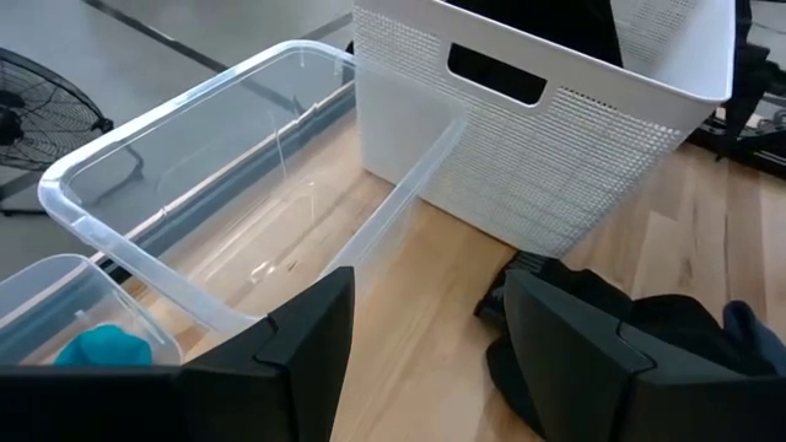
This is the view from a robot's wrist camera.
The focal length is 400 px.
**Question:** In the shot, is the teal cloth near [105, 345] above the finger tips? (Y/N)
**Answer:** N

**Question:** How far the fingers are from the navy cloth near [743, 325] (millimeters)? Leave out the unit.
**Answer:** 383

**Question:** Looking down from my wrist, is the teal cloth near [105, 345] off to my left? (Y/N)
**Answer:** Y

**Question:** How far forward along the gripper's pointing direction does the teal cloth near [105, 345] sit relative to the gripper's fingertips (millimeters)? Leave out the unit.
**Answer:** 150

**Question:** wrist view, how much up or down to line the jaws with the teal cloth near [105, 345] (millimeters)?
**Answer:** 132 down

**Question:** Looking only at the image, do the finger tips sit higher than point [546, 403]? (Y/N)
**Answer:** Y

